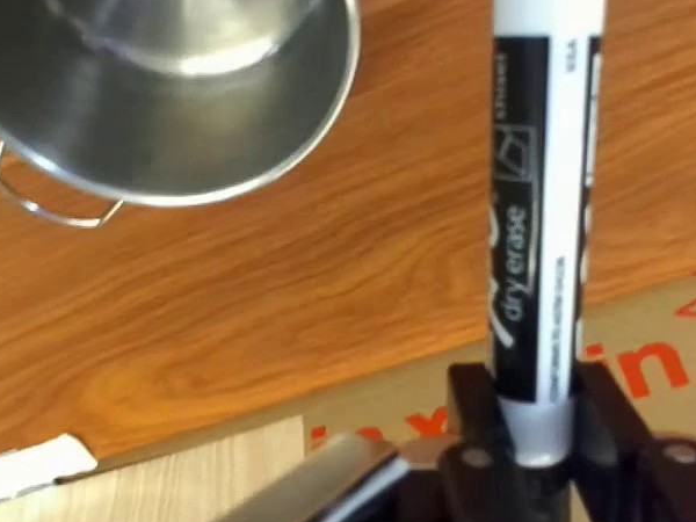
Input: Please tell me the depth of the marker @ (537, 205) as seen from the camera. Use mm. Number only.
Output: 138
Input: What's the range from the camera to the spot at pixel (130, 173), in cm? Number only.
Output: 23.1
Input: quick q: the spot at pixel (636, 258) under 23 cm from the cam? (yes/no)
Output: no
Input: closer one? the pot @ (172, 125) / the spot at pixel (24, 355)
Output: pot @ (172, 125)
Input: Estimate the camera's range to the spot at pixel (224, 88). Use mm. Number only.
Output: 269
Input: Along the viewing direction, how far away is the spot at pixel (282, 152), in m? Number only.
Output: 0.220
